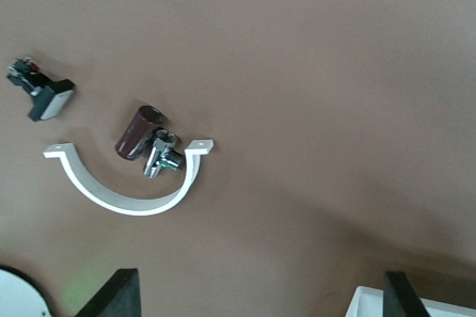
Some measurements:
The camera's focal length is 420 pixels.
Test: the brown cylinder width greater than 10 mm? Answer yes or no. Yes.
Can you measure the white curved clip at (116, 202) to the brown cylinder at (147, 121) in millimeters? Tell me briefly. Approximately 133 mm.
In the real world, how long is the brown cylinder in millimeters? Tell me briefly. 67 mm, roughly.
